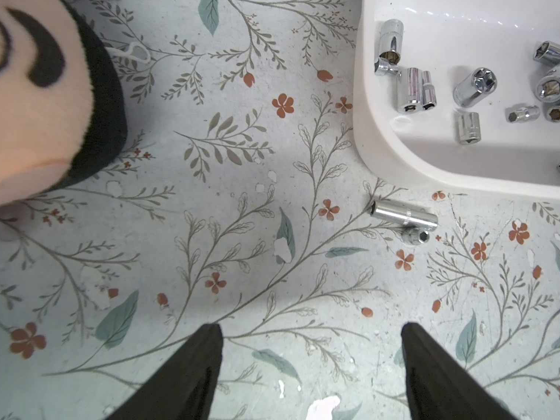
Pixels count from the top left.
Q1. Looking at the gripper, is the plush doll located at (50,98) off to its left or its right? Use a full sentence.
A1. The lateral correction needed for the plush doll located at (50,98) is to the left.

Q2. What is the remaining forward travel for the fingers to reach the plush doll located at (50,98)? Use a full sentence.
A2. The forward offset of the plush doll located at (50,98) from the gripper's fingertips along the tool axis is 45 millimeters.

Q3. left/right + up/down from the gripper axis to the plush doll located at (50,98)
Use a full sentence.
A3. Aligning the claw with the plush doll located at (50,98) in the gripper frame takes 109 millimeters to the left and 75 millimeters up.

